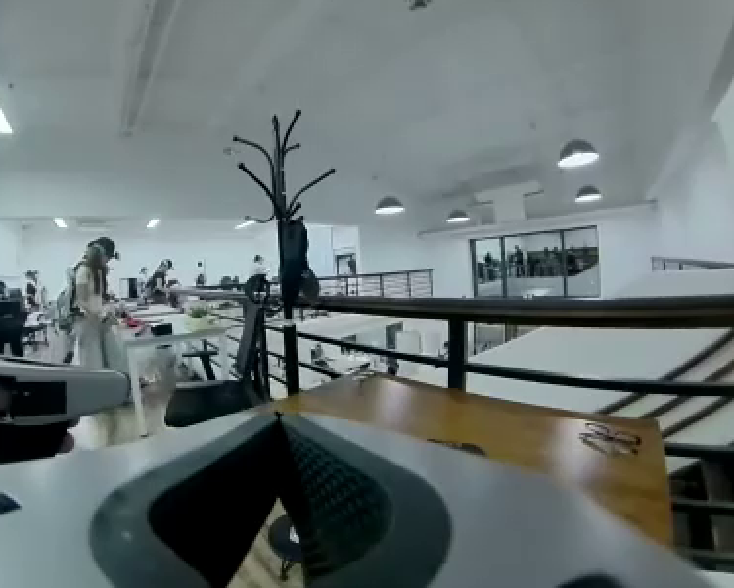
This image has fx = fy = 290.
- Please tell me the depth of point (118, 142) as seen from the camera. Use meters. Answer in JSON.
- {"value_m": 2.850}
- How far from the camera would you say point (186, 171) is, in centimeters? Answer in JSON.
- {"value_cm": 365.8}
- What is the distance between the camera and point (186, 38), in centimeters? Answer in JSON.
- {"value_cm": 192.7}
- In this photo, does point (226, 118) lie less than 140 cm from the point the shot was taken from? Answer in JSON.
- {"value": false}
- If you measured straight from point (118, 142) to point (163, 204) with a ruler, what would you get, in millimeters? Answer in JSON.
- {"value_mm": 1177}
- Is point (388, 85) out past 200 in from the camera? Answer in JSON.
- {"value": false}
